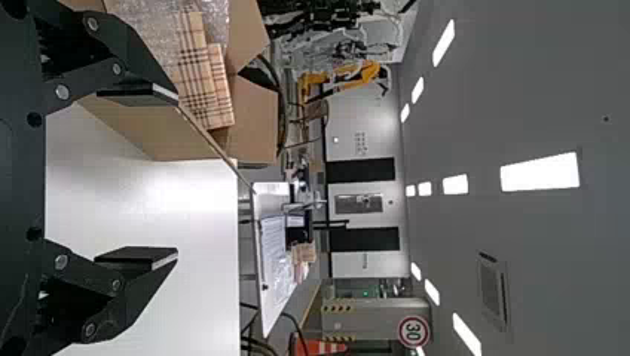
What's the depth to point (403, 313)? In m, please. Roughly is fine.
7.68 m, roughly.
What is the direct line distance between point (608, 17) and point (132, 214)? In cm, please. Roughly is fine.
Looks like 286 cm.
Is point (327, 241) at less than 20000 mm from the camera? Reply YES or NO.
YES
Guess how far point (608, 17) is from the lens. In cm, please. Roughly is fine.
Roughly 203 cm.
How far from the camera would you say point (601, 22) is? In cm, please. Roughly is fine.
Depth: 210 cm.
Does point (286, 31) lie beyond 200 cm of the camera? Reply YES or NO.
YES
